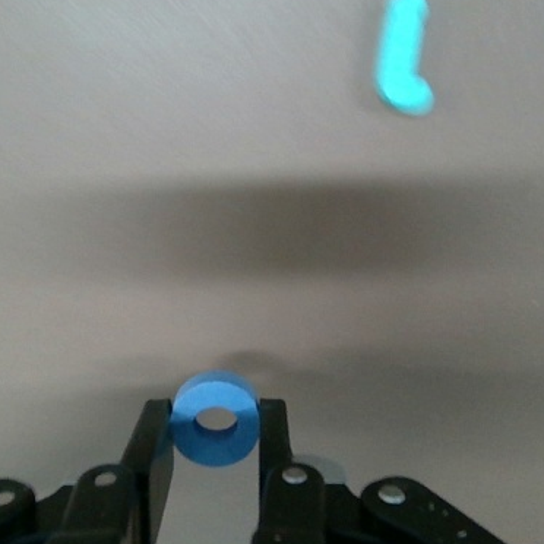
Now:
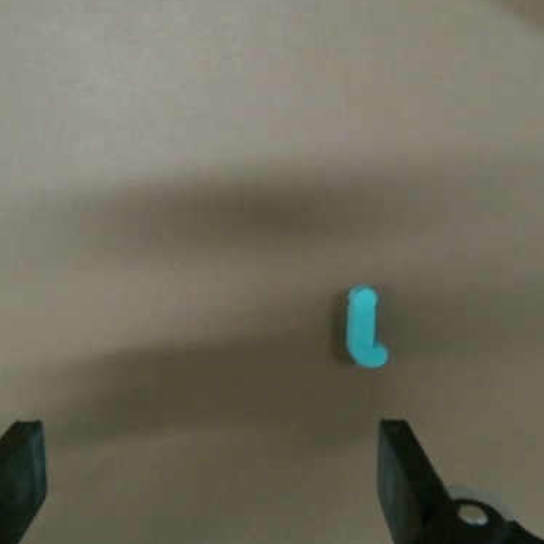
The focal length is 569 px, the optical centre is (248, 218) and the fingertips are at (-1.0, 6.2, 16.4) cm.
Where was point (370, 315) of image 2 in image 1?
[412, 30]
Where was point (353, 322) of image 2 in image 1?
[390, 38]
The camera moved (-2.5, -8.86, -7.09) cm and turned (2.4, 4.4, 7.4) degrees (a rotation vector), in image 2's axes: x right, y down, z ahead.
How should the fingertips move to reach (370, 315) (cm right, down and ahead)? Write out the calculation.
Match in image 1: (412, 30)
Lens distortion: small
Without the rotation = (412, 30) rotated by (-2.4, -4.4, -7.4) degrees = (341, 43)
Disparity in y = 43 − 315 = -272 px
Pixels from centre = 43 − 218 = -175 px
Depth = (focal length × move down − pixels from centre × move ahead) / disparity = (569 × (-8.86) − (-175) × (-7.09)) / (-272) = (-5041.34 − 1240.75) / (-272) = -6282.09 / (-272) = 23.1 cm
Right of the camera = (x − centre x) × depth / focal length = (370 − 248) × 23.1 / 569 = 5.0 cm
Down from the camera = (y − centre y) × depth / focal length = (315 − 218) × 23.1 / 569 = 3.9 cm
Offset = (right, down, depth) − fingertips = (5.0, 3.9, 23.1) − (-1.0, 6.2, 16.4) = (6.0, -2.3, 6.7) cm
Between the fingers? no
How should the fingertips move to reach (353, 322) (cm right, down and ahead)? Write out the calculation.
Match in image 1: (390, 38)
Lens distortion: small
Without the rotation = (390, 38) rotated by (-2.4, -4.4, -7.4) degrees = (321, 53)
Disparity in y = 53 − 322 = -269 px
Pixels from centre = 53 − 218 = -165 px
Depth = (focal length × move down − pixels from centre × move ahead) / disparity = (569 × (-8.86) − (-165) × (-7.09)) / (-269) = (-5041.34 − 1169.85) / (-269) = -6211.19 / (-269) = 23.1 cm
Right of the camera = (x − centre x) × depth / focal length = (353 − 248) × 23.1 / 569 = 4.3 cm
Down from the camera = (y − centre y) × depth / focal length = (322 − 218) × 23.1 / 569 = 4.2 cm
Offset = (right, down, depth) − fingertips = (4.3, 4.2, 23.1) − (-1.0, 6.2, 16.4) = (5.3, -2.0, 6.7) cm
Between the fingers? no
